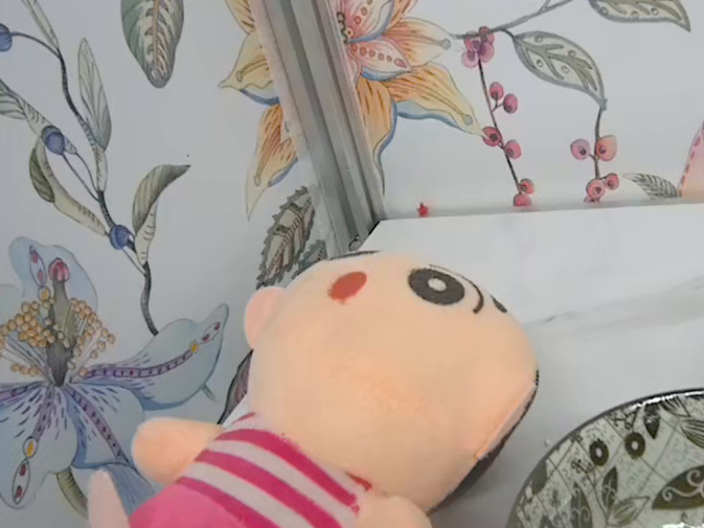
(1) What is the direct line distance between the spot at pixel (677,152) and the spot at pixel (0,396)? Use cm.
Solution: 42.4 cm
(2) From the camera, how far is the spot at pixel (70,100)? Use cm.
Solution: 38.0 cm
(3) How much more distant than the spot at pixel (400,346) is the spot at pixel (69,124)? Use cm.
Solution: 13.8 cm
(4) how far is the spot at pixel (400,346) from the spot at pixel (69,124) in real life
Use cm.
Solution: 22.8 cm
(5) Between the spot at pixel (677,152) and the spot at pixel (0,396), what's closest to the camera?
Solution: the spot at pixel (0,396)
(6) The spot at pixel (345,507) is how far from the camera? Use cm.
Solution: 21.8 cm
